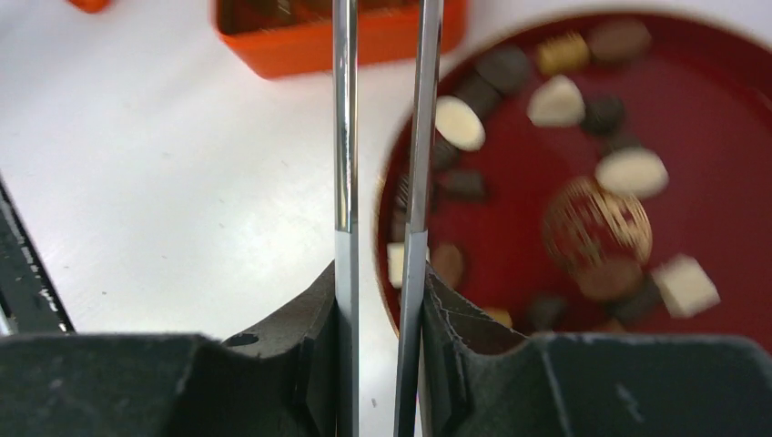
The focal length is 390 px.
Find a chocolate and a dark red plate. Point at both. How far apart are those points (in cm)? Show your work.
Chocolate: pixel (502, 67), depth ≈ 27.6 cm
Dark red plate: pixel (693, 90), depth ≈ 26.9 cm
Difference across the image ≈ 13.1 cm
Depth difference = 27.6 - 26.9 = 0.7 cm
Distance = √(difference across the image² + depth difference²) = √(13.1² + 0.7²) = 13.1 cm
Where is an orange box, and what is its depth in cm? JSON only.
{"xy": [282, 49], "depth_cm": 28.2}
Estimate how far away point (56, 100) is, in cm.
36.7
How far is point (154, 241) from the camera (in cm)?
33.2
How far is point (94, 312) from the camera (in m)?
0.333
